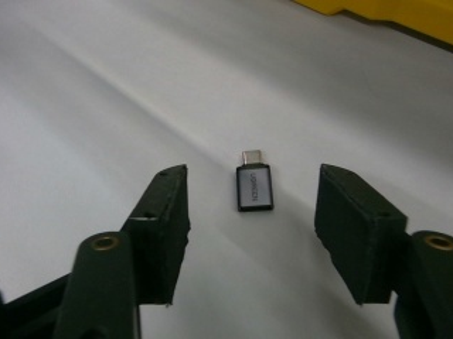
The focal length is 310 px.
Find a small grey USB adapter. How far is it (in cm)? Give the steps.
Pixel: (254, 175)
Endpoints: (236, 181), (270, 179)
Apparent span = sqrt((270 - 236)**2 + (181 - 179)**2) = 34 px
Physical span ~ 1.4 cm
Depth = focal length * physical span / apparent span = 310 * 1.4 / 34 = 12.8 cm
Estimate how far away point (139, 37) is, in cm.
17.7
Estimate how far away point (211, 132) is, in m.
0.14
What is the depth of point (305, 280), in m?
0.11
